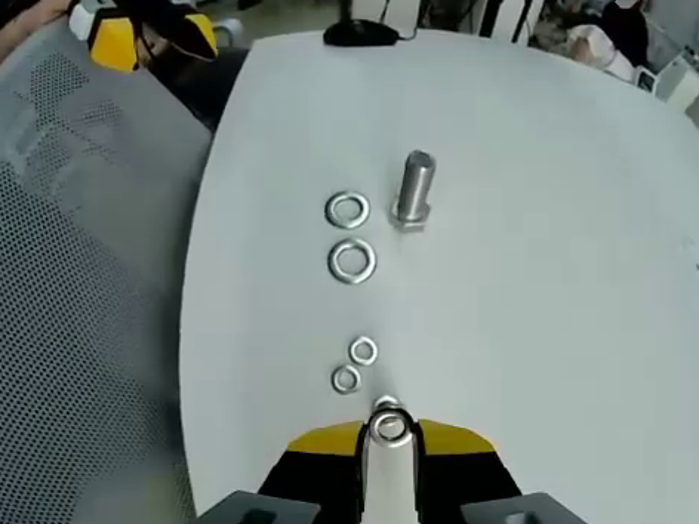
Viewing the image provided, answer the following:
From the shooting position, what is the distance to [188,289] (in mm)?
228

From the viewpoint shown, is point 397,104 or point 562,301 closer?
point 562,301

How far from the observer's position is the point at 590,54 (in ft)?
3.50

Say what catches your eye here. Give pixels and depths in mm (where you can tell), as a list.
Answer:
- small threaded stud (385, 406)
- large bolt (412, 190): 206 mm
- grey mesh chair (33, 301)

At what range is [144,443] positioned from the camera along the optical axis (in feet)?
0.55

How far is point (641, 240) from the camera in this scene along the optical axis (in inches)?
9.35

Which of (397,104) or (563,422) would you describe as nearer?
(563,422)

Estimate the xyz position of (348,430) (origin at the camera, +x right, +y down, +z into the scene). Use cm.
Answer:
(-0.1, 5.7, 9.6)

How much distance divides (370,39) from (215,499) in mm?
555

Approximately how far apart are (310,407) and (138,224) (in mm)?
206

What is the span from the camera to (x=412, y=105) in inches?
12.49

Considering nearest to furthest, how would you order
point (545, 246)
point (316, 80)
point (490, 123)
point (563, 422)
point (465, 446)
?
point (465, 446) < point (563, 422) < point (545, 246) < point (490, 123) < point (316, 80)

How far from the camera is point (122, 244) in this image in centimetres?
20.7

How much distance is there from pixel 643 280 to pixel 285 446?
0.36 metres

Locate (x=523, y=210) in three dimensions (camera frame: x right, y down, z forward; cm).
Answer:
(15.6, -4.9, 25.0)

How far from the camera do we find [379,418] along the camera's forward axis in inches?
4.62

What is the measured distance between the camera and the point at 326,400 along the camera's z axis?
7.40 inches

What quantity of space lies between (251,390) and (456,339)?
0.477 feet
